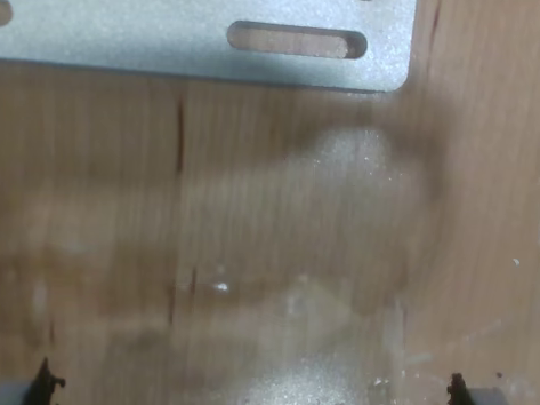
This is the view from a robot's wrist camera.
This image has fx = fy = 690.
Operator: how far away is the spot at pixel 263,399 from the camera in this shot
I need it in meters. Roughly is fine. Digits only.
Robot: 0.17
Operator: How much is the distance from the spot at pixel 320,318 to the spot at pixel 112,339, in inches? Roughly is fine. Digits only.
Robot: 2
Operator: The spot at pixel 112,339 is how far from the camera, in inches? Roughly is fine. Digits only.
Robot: 6
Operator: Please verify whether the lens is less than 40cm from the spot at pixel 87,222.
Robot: Yes.
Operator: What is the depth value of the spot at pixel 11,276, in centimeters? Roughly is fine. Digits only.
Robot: 15
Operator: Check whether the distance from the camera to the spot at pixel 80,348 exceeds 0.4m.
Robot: No.
